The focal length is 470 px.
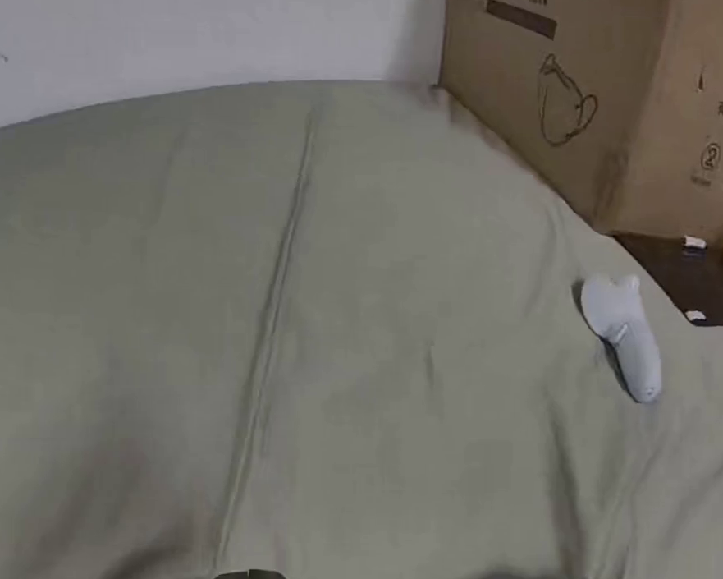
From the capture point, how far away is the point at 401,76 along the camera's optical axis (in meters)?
0.995

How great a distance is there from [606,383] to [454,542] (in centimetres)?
20.4

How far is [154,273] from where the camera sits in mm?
400

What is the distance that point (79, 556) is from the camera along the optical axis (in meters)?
0.199

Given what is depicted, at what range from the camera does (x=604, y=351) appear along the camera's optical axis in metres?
0.391

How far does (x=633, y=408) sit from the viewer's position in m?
0.345

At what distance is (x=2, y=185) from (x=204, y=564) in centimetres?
64.8

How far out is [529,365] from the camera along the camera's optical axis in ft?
1.191

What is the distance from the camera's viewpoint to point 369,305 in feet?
1.292

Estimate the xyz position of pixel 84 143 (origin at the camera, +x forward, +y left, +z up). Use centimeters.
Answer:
(65.7, 43.4, 26.3)

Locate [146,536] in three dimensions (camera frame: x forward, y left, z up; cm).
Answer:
(21.8, 11.9, -14.0)

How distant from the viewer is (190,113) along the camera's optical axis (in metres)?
0.750

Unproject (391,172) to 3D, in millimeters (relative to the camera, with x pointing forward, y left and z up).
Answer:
(596, -41, 149)

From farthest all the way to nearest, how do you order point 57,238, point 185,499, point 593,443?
point 57,238
point 593,443
point 185,499

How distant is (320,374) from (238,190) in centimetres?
29.0

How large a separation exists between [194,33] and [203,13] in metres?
0.045

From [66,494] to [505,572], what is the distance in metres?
0.275

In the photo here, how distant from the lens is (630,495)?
28.2 cm

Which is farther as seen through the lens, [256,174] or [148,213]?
[256,174]

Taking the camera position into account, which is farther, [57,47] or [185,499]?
[57,47]

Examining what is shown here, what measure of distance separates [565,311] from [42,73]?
1013 mm

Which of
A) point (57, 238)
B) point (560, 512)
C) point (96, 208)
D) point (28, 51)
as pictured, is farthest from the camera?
point (28, 51)

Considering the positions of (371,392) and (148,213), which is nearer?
(371,392)
